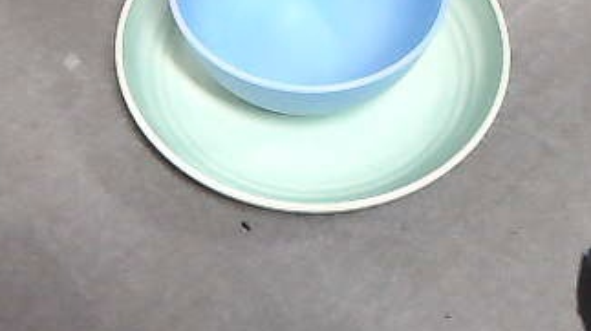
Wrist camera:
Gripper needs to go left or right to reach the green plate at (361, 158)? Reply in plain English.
For alignment with the green plate at (361, 158), the direction of travel is right.
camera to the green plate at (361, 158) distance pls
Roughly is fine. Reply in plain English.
Along the camera's viewing axis, the green plate at (361, 158) is 16 inches out.
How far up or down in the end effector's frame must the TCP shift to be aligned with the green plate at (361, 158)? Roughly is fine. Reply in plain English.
For the arm to point straight at the green plate at (361, 158), its up/down shift in the gripper frame is 4 inches down.
